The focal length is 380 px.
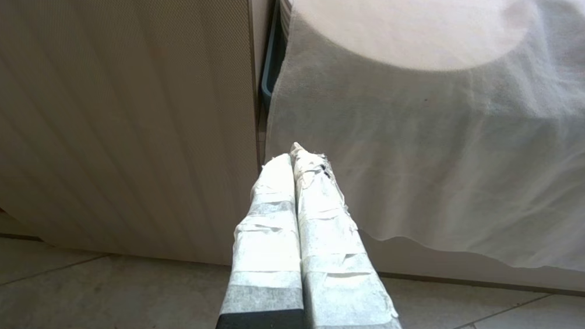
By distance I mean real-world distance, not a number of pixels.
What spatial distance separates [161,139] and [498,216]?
0.38 m

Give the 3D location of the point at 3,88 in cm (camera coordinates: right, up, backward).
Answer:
(-25.7, 6.8, -30.8)

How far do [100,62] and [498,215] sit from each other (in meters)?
0.43

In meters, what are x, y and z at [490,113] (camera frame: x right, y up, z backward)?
(0.169, 0.043, -0.332)

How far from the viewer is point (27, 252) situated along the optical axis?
0.68m

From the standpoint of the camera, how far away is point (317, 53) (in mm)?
332

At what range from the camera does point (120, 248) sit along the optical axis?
0.63 m

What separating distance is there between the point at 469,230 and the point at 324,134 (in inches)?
9.42

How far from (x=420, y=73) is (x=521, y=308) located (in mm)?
584

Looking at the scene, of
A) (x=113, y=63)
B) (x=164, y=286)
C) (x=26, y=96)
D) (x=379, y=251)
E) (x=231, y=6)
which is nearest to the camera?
(x=231, y=6)

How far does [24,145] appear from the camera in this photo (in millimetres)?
379

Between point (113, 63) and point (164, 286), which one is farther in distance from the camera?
point (164, 286)

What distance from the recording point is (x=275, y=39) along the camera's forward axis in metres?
0.36

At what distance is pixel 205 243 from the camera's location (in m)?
0.57

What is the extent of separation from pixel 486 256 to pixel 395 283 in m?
0.18

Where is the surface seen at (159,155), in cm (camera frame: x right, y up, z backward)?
(-14.0, 1.0, -38.0)

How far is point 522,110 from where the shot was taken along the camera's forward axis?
1.090ft

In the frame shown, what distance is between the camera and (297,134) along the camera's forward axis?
0.36 m

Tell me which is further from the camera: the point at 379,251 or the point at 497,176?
the point at 379,251

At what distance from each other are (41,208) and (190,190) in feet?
0.86

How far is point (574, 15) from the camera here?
35.8cm

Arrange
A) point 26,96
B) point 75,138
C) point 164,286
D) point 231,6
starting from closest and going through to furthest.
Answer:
point 231,6, point 26,96, point 75,138, point 164,286

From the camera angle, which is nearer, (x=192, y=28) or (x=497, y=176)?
(x=192, y=28)
